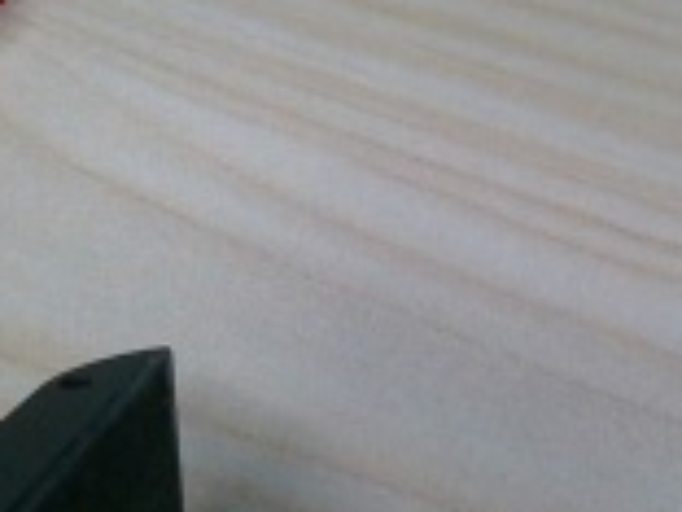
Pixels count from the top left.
* **the spot at pixel 627,474 range from camera (meters):** 0.101
* **the spot at pixel 321,479 depth (from camera) (meters):** 0.105
* **camera-to-spot at pixel 128,24 distance (meters):** 0.148
* **the spot at pixel 142,24 depth from viewpoint (meters):** 0.148
* **line length the spot at pixel 509,172 to the spot at pixel 321,479 (meters):** 0.048
